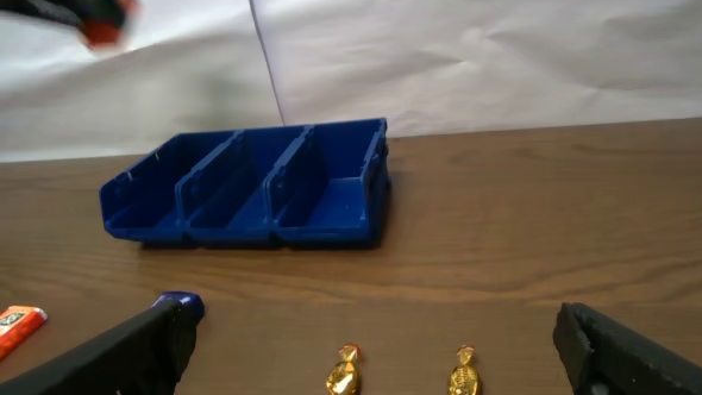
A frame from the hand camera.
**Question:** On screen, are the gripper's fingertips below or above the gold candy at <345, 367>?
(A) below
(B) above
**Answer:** B

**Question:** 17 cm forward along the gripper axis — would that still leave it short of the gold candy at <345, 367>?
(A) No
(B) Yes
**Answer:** A

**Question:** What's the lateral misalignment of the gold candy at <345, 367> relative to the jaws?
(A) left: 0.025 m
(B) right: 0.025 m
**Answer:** A

